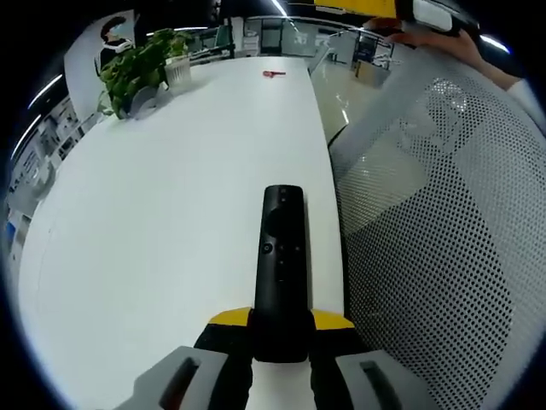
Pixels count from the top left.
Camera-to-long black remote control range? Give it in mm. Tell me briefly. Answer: Depth: 103 millimetres.
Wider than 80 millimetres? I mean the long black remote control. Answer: Nope
